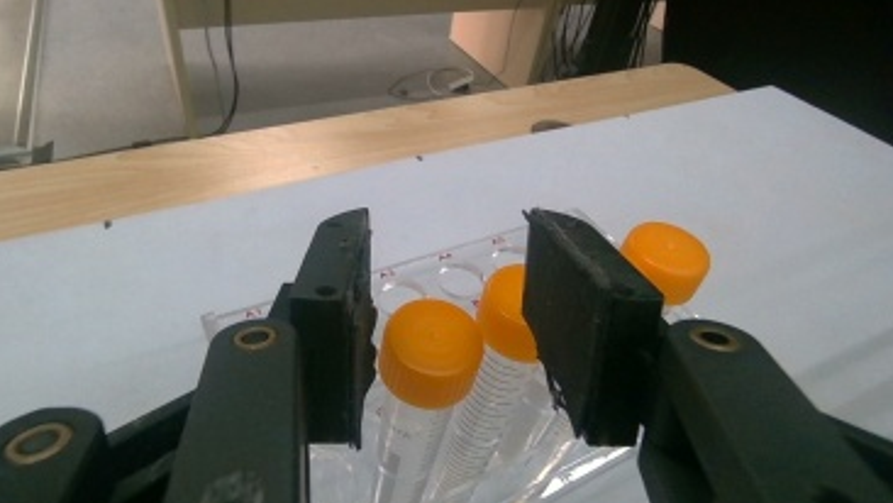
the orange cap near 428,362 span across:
0.020 m
